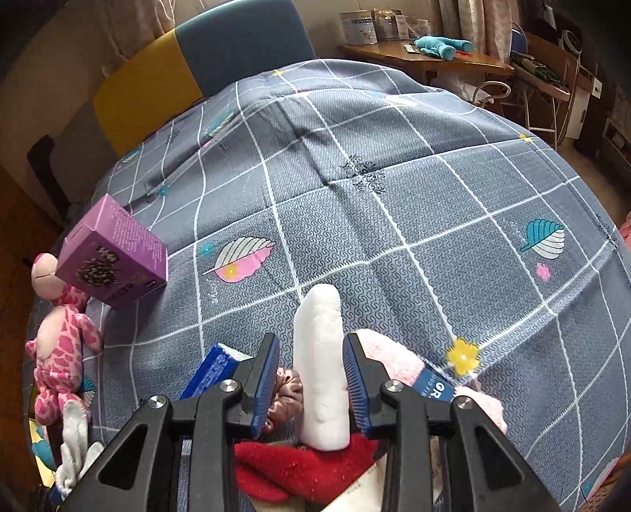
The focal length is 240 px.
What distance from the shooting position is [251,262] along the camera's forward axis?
23.4cm

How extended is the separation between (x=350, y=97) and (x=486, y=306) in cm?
33.3

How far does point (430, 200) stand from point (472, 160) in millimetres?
104

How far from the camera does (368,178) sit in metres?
0.24

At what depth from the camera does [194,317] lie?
8.70 inches

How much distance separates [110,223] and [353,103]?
347 mm

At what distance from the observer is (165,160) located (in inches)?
16.30

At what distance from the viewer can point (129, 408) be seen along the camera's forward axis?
183 millimetres

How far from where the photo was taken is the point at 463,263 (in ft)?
0.59

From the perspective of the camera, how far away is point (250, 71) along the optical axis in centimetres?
52.3

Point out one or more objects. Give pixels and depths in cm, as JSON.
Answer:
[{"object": "pink towel", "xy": [394, 362], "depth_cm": 12.6}, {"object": "white foam stick", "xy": [320, 362], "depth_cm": 12.5}]

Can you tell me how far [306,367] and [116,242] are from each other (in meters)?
0.21

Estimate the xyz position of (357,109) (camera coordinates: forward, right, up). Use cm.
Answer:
(28.2, 6.8, 23.7)

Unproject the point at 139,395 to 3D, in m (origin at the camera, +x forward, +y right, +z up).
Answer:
(0.191, -0.185, -0.131)

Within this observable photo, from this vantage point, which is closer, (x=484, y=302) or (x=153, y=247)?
(x=484, y=302)

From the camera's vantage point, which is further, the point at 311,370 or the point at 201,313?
the point at 201,313

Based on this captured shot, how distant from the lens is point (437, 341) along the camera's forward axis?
15.7 centimetres

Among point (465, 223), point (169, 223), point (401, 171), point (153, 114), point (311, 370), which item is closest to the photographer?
point (311, 370)
